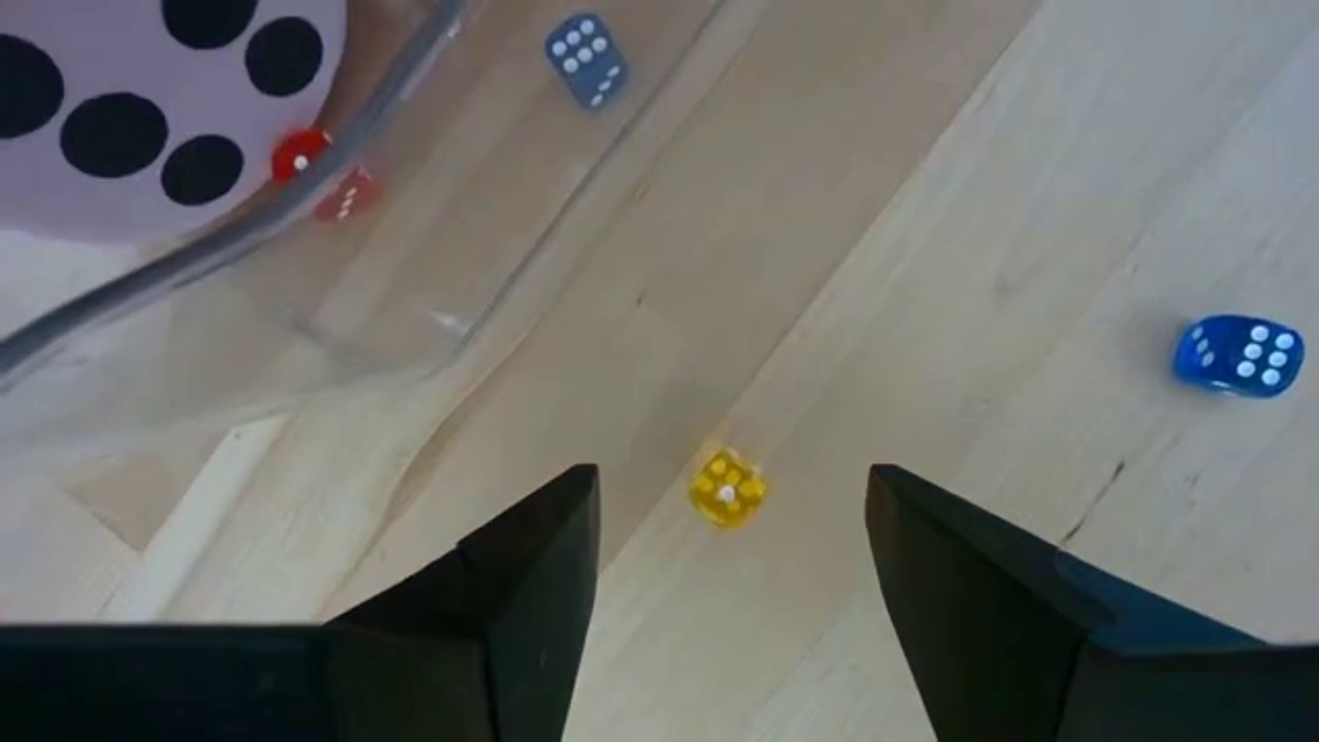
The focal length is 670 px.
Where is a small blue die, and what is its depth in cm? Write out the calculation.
Location: (1239, 357)
Edges: (1233, 391), (1245, 318)
Apparent span = √((1245 - 1233)² + (391 - 318)²) = 74 px
True span ≈ 1.5 cm
Depth = focal length · true span / apparent span = 670 · 1.5 / 74 = 13.6 cm
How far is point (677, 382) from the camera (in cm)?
15.6
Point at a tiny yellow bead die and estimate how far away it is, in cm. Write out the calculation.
Location: (730, 487)
Edges: (701, 468), (754, 512)
Apparent span = √((754 - 701)² + (512 - 468)²) = 69 px
True span ≈ 1.5 cm
Depth = focal length · true span / apparent span = 670 · 1.5 / 69 = 14.6 cm
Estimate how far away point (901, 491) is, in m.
0.094
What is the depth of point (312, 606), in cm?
16.3
